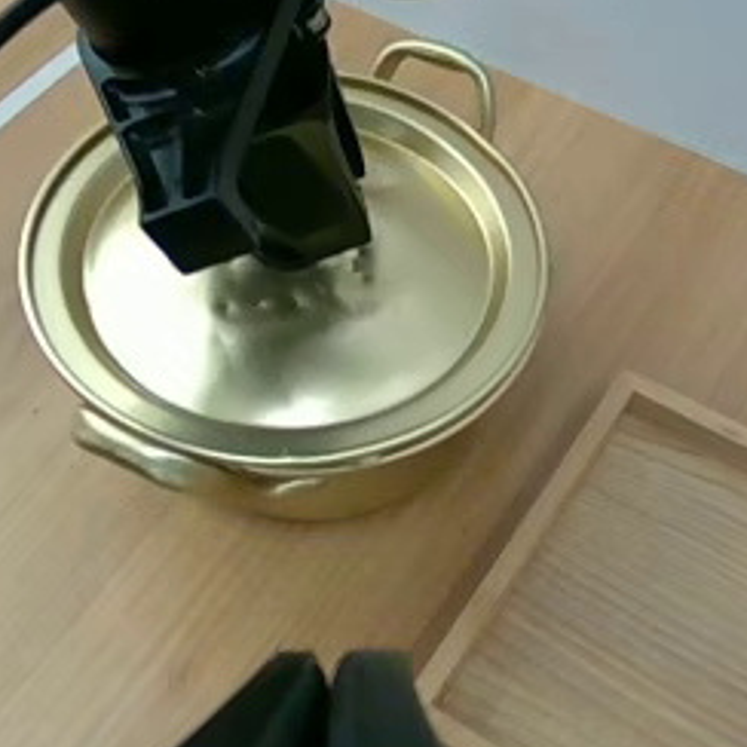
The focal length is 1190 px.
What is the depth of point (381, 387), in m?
0.38
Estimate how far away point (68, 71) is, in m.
0.56
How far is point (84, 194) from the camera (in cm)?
40.4
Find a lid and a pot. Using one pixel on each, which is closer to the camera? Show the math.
Lid: at (430, 264), depth ≈ 41.3 cm
Pot: at (295, 463), depth ≈ 36.0 cm
Compare the depths: 36.0 < 41.3
Answer: pot
